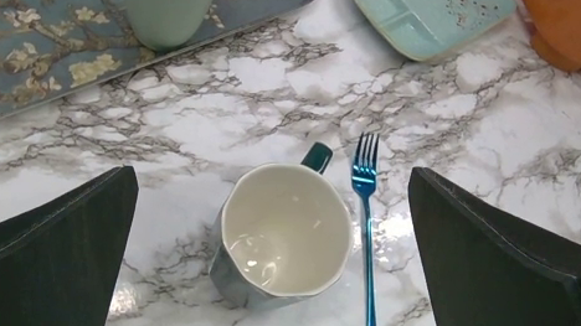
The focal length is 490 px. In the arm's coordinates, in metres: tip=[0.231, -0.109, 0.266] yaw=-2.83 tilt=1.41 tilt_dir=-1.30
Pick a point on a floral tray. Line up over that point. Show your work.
Floral tray: at (9, 20)
Going straight down, the gripper lands at: (188, 309)
Error right in the picture ≈ -0.179 m
Error up in the picture ≈ 0.227 m
Picture right, in the arm's axes = (cos(yaw), sin(yaw)) = (cos(-2.83), sin(-2.83)) = (-0.952, -0.307)
Picture up, in the arm's axes = (-sin(yaw), cos(yaw)) = (0.307, -0.952)
Move = error right * picture right + error up * picture up = -0.179 * (-0.952, -0.307) + 0.227 * (0.307, -0.952) = (0.240, -0.161) m
Target = tip + move = (0.231, -0.109) + (0.240, -0.161) = (0.471, -0.270) m
Distance to move = sqrt(0.240^2 + (-0.161)^2) = 0.289 m
Lined up before moving (within 0.02 m)? 0.289 >= 0.02, so no
